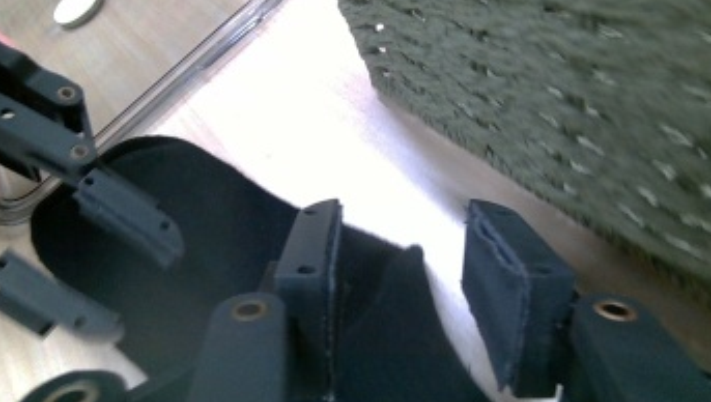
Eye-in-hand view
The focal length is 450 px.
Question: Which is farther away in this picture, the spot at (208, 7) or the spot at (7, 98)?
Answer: spot at (208, 7)

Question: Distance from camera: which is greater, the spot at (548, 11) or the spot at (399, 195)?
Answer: spot at (399, 195)

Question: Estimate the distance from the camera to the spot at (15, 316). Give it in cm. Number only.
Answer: 12.7

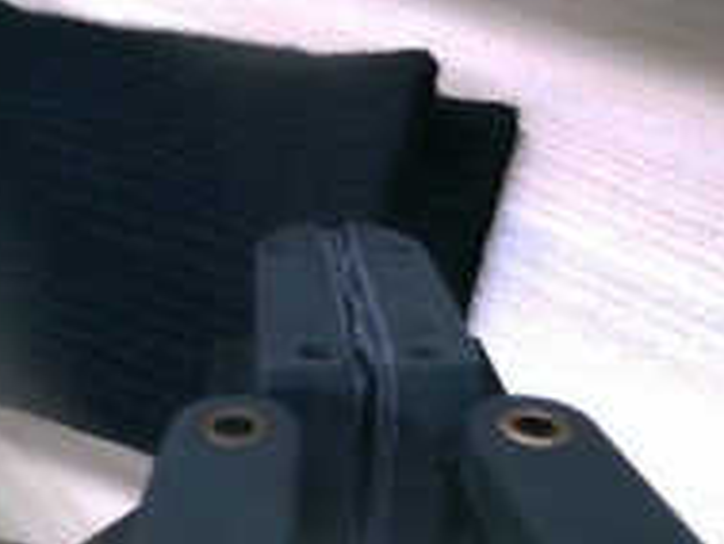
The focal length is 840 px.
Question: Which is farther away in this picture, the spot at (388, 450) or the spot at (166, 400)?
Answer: spot at (166, 400)

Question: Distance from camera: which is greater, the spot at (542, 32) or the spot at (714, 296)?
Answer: spot at (542, 32)

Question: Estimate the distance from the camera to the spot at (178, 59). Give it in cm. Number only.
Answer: 16.1

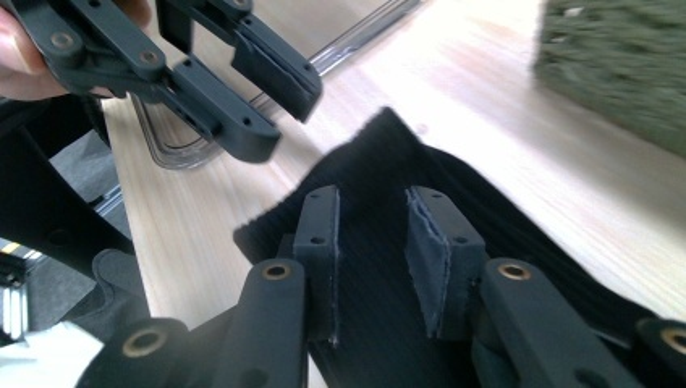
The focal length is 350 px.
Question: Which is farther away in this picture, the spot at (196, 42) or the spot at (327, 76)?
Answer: spot at (196, 42)

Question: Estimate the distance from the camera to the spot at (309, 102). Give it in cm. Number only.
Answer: 13.3

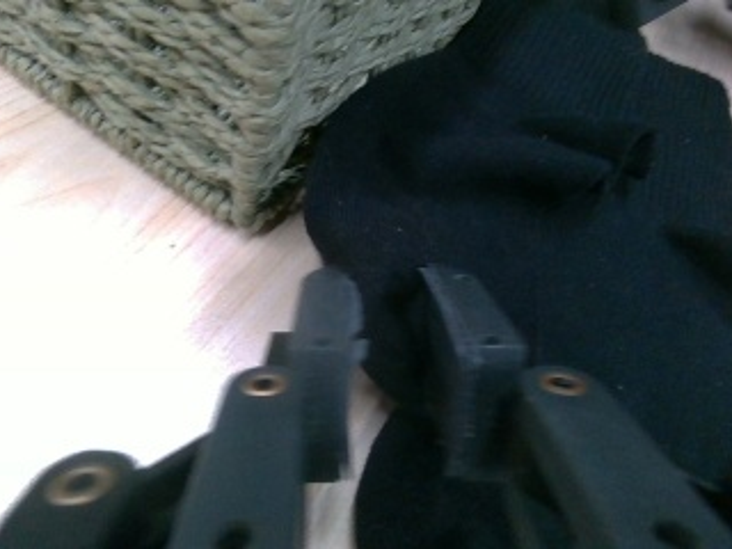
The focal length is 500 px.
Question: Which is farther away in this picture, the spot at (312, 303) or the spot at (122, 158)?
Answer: spot at (122, 158)

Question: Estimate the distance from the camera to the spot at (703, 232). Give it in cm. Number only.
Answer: 17.6

